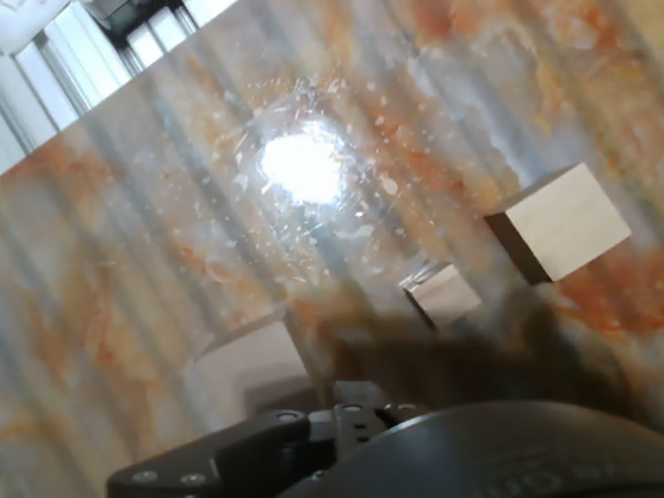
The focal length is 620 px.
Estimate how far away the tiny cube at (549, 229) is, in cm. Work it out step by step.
Real size: about 6.3 cm
Endpoints: (510, 255), (605, 194)
Size in pixels = sqrt((605 - 510)^2 + (255 - 194)^2) = 113 px
Depth = focal length * real size / size in pixels = 620 * 6.3 / 113 = 34.6 cm
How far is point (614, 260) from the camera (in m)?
0.393
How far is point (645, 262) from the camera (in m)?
0.392
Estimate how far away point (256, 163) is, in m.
0.412
